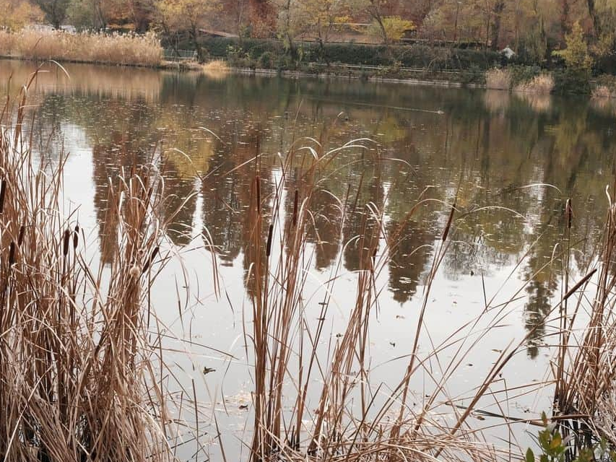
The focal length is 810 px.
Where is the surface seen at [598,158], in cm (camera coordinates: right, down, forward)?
(389, -97, 1083)

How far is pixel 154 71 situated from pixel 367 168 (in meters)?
18.5

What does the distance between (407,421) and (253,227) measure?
2.32 feet

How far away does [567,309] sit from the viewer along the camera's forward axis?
4.23m

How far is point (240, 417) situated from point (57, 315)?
0.95 meters

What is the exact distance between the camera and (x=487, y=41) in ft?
96.6

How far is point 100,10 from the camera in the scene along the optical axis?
124 ft

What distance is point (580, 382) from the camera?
2710 mm

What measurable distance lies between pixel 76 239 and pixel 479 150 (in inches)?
368

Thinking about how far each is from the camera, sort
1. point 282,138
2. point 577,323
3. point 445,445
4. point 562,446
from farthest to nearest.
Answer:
1. point 282,138
2. point 577,323
3. point 445,445
4. point 562,446

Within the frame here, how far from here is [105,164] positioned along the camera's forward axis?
25.1ft

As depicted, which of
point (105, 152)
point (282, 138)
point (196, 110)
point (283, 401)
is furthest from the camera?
point (196, 110)

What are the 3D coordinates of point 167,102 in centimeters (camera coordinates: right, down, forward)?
(-252, -232, 1458)

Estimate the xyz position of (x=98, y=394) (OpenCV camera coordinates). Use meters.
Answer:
(-0.52, 0.41, 2.02)

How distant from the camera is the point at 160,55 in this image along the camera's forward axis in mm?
27683

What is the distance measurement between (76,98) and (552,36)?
18.0m

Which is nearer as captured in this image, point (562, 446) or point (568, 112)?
point (562, 446)

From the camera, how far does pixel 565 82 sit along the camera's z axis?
25191 mm

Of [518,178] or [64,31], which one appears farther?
[64,31]

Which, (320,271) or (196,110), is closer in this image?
(320,271)

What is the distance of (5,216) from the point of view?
205 cm

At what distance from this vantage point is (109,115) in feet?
38.8

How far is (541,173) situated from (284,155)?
2.99 m
